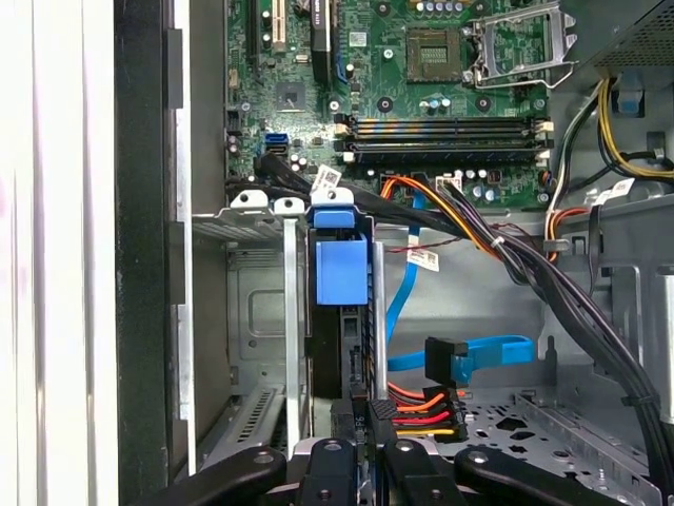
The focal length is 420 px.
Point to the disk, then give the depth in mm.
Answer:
[342, 353], 178 mm

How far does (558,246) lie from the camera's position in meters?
0.288

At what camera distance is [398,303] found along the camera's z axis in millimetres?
264

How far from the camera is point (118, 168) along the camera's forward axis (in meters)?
0.157

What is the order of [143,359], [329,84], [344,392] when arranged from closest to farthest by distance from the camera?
[143,359], [344,392], [329,84]

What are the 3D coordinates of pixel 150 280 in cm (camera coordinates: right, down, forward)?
(-6.9, 0.8, 15.6)

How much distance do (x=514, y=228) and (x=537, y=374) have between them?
119 mm

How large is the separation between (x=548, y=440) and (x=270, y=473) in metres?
0.224

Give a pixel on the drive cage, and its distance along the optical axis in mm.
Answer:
[258,317], 325 mm

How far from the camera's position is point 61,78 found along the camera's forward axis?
334 millimetres

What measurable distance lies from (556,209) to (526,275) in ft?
0.282

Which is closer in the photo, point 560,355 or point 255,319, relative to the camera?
point 560,355

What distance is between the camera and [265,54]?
1.043ft

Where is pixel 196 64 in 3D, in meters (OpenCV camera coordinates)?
(-0.081, -0.113, 0.241)

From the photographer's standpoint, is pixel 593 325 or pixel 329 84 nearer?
pixel 593 325

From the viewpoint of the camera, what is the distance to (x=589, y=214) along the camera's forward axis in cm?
26.5

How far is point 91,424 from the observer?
0.329 meters

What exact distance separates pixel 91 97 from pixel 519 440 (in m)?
0.402

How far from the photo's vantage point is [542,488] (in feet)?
0.288
